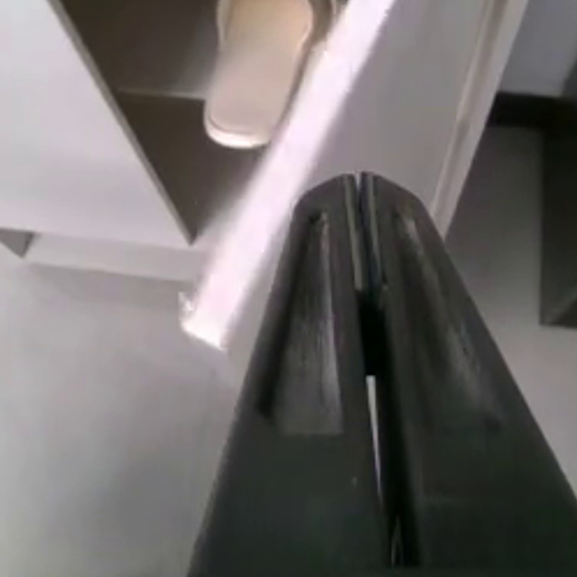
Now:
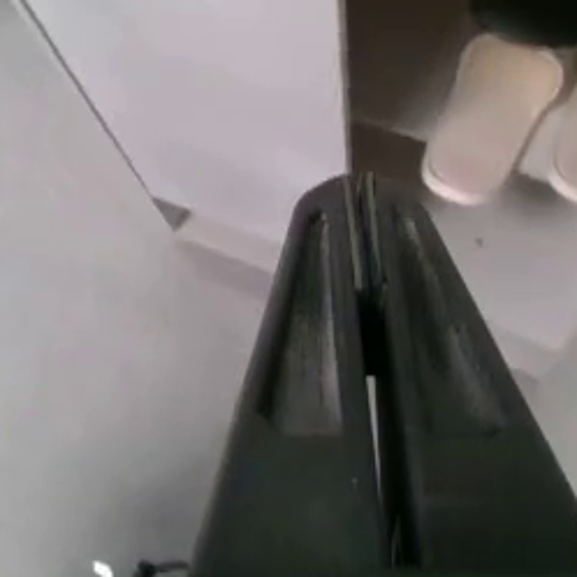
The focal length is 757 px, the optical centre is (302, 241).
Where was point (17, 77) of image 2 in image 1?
out of view
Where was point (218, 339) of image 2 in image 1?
[89, 353]
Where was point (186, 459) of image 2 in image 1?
[83, 478]
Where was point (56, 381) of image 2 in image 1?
out of view
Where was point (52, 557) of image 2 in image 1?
out of view
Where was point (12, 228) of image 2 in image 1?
out of view
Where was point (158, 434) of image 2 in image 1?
[50, 461]
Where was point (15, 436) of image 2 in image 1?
out of view
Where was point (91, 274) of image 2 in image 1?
out of view
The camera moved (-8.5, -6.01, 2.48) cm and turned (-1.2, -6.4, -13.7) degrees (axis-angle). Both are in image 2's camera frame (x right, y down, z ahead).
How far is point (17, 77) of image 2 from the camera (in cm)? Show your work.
In image 1: out of view, so can't triangulate
Depth by eye: about 116.2 cm
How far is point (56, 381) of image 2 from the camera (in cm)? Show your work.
In image 1: out of view, so can't triangulate
Depth by eye: about 102.7 cm
